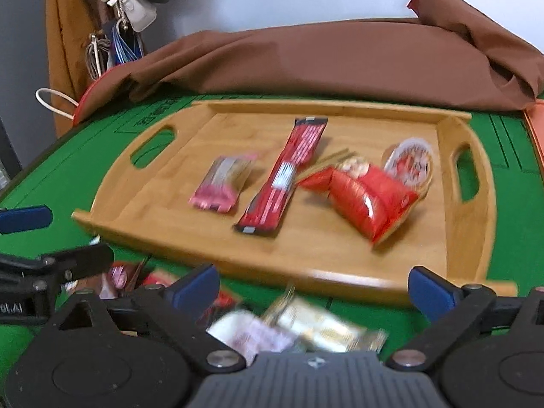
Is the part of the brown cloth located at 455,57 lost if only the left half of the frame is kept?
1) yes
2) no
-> 1) yes
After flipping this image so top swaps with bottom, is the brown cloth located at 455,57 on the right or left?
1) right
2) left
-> 1) right
